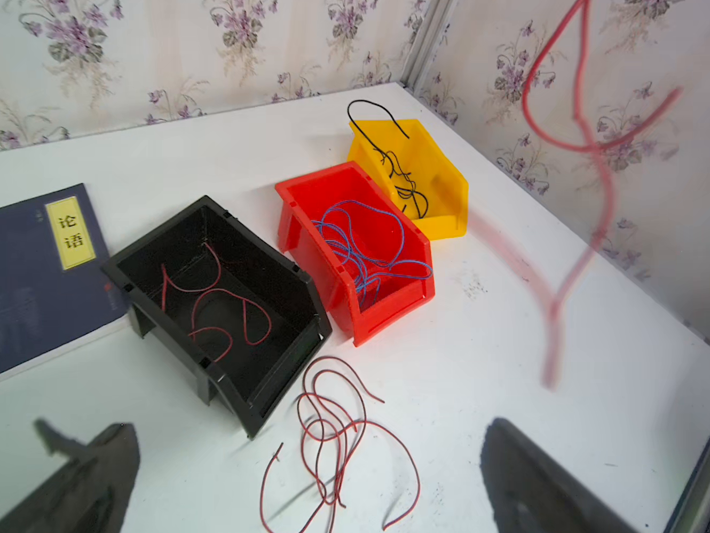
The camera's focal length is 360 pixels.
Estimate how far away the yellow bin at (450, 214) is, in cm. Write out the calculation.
Real size: about 19.8 cm
Edges: (363, 120), (467, 222)
Apparent size = sqrt((467 - 363)^2 + (222 - 120)^2) = 146 px
Distance from the camera = focal length * real size / apparent size = 360 * 19.8 / 146 = 48.8 cm
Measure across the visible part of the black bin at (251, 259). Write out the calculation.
Real size: about 18.5 cm
Edges: (134, 242), (299, 372)
Apparent size = sqrt((299 - 134)^2 + (372 - 242)^2) = 210 px
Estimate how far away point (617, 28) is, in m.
0.562
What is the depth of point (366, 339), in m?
0.365
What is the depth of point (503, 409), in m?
0.379
